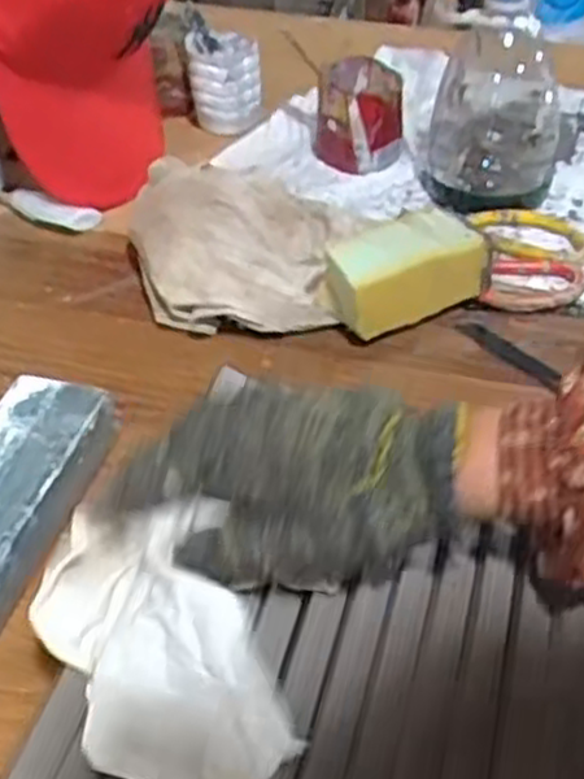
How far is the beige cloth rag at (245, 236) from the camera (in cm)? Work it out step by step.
Endpoints: (128, 226), (361, 226)
True size ≈ 16.4 cm
Apparent size = 361 - 128 = 233 px
Focal length ≈ 930 px
Depth = focal length × true size / apparent size = 930 × 16.4 / 233 = 65.5 cm
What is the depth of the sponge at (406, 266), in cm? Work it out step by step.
Endpoints: (330, 298), (486, 240)
True size ≈ 11.0 cm
Apparent size = √((486 - 330)² + (298 - 240)²) = 166 px
Depth = focal length × true size / apparent size = 930 × 11.0 / 166 = 61.6 cm
